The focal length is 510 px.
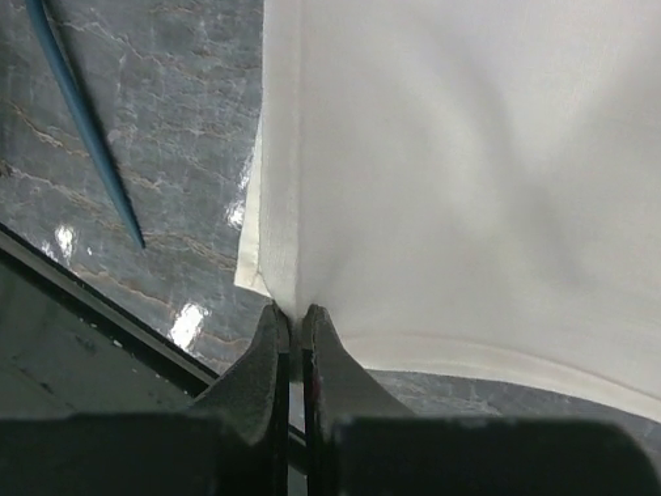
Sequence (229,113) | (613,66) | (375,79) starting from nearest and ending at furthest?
(613,66) → (375,79) → (229,113)

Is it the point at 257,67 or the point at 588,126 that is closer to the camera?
the point at 588,126

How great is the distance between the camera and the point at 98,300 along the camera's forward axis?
28.0 cm

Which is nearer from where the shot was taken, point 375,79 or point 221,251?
point 375,79

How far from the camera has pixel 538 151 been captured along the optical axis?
192 millimetres

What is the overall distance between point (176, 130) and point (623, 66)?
18.0cm

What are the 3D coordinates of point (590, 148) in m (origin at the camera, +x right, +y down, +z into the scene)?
(0.094, -0.036, 0.188)

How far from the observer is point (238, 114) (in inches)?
8.78

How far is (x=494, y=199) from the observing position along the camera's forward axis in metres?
0.202

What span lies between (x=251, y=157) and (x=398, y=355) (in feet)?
0.370

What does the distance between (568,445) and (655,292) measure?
0.198 metres

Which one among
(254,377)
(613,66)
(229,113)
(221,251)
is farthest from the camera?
(221,251)

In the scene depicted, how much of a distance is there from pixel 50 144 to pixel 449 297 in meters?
0.211

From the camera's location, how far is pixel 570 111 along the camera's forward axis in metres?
0.185

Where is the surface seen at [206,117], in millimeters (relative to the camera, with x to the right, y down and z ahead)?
(-56, -59, 228)

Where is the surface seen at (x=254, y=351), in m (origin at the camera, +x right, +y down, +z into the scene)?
(-0.016, 0.022, 0.106)

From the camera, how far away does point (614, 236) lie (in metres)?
0.197

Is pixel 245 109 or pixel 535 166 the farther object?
pixel 245 109

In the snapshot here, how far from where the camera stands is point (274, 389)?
0.087 m

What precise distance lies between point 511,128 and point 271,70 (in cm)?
9.8

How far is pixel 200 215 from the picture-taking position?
244 millimetres

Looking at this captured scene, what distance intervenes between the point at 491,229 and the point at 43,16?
8.65 inches

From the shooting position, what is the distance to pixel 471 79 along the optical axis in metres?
0.190
